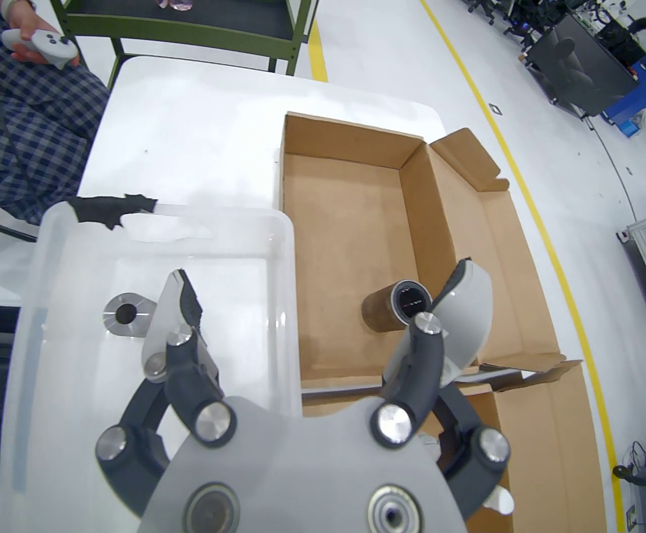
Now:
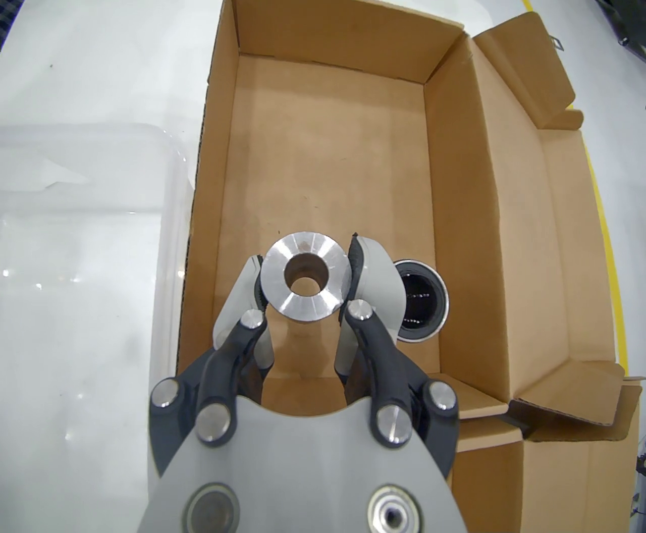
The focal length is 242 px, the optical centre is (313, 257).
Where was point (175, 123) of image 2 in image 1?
[242, 198]
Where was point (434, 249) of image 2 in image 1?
[417, 275]
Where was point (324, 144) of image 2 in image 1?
[340, 210]
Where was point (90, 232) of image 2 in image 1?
[188, 271]
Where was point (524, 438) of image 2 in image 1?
[493, 389]
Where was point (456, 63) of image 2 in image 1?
[420, 160]
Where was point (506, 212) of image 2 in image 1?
[459, 249]
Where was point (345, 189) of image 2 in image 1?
[356, 238]
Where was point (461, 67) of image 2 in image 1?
[423, 162]
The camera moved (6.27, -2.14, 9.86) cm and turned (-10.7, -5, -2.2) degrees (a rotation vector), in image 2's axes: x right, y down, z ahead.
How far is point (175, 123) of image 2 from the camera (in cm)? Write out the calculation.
Match in image 1: (242, 198)
Lens distortion: small
Without the rotation = (242, 198) rotated by (10.7, 5, 2.2) degrees = (264, 147)
Shift in x = 264 − 175 = 89 px
Pixels from centre = 264 − 313 = -49 px
Depth = (focal length × move right − pixels from centre × move ahead) / shift = (242 × 6.27 − (-49) × 9.86) / 89 = (1517.34 − (-483.14)) / 89 = 2000.48 / 89 = 22.5 cm
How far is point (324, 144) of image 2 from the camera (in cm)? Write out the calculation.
Match in image 1: (340, 210)
Lens distortion: small
Without the rotation = (340, 210) rotated by (10.7, 5, 2.2) degrees = (367, 161)
Shift in x = 367 − 324 = 43 px
Pixels from centre = 367 − 313 = 54 px
Depth = (focal length × move right − pixels from centre × move ahead) / shift = (242 × 6.27 − 54 × 9.86) / 43 = (1517.34 − 532.44) / 43 = 984.9 / 43 = 22.9 cm
